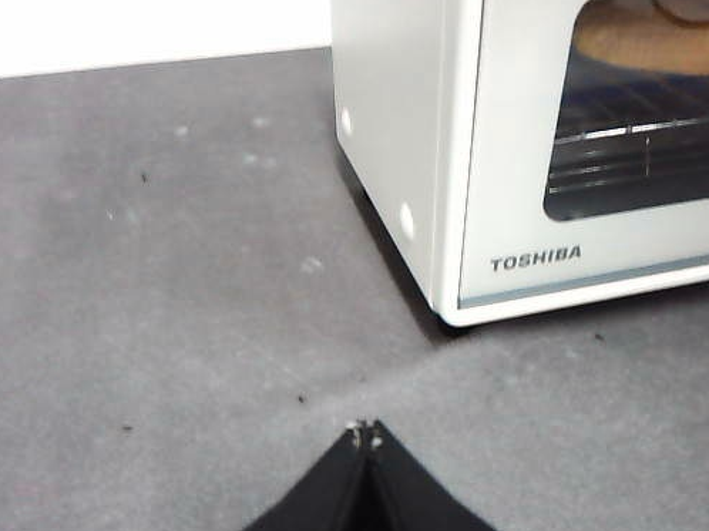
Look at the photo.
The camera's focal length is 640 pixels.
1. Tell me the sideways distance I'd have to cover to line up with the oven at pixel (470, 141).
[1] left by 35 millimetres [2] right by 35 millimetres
2
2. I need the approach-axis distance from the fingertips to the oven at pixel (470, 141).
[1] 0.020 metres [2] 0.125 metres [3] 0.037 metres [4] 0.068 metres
2
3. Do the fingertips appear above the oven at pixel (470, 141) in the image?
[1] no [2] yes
1
